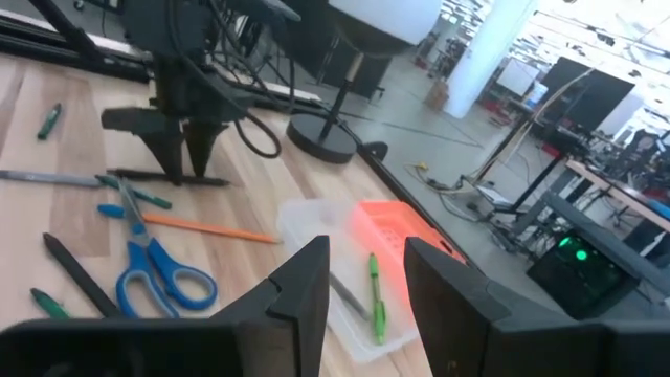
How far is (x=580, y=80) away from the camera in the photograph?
2718 mm

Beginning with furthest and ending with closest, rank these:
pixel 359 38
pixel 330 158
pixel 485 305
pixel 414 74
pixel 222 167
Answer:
1. pixel 414 74
2. pixel 330 158
3. pixel 359 38
4. pixel 222 167
5. pixel 485 305

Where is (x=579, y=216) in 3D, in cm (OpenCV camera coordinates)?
(188.4, 19.3, 261.4)

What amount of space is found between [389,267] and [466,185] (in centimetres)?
337.2

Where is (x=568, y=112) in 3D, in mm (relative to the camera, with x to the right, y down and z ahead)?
(1925, -651, 2792)

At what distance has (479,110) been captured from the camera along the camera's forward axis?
492.5 centimetres

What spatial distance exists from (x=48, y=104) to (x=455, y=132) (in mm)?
5152

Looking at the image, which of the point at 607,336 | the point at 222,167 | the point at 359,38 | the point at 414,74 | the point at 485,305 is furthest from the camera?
the point at 414,74

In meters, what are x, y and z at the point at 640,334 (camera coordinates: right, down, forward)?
(0.032, 0.015, 0.035)

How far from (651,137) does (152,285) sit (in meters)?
3.541

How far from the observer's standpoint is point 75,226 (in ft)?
1.058

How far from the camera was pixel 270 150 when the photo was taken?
614 mm

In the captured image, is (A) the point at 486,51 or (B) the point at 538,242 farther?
(A) the point at 486,51

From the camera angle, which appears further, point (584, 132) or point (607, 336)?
point (584, 132)

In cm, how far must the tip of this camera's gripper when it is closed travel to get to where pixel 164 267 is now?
27.4

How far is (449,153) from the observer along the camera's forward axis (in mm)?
4441

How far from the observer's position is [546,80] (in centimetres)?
294.7

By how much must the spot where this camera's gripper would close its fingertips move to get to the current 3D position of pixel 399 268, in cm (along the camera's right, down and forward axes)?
(7.2, 8.2, 33.6)

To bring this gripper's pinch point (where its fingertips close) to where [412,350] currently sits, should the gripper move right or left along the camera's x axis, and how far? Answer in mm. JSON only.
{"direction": "right", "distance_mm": 77}

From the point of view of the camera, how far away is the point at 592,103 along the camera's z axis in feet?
8.911

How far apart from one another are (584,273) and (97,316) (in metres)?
2.944

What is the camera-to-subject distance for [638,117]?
3320mm

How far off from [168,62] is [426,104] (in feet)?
17.743

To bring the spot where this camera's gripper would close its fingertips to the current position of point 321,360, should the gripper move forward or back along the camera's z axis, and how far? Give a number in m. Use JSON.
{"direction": "forward", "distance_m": 0.216}

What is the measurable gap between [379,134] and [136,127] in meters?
3.647

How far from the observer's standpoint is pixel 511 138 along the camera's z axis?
3.186m

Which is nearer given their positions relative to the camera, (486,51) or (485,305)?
(485,305)
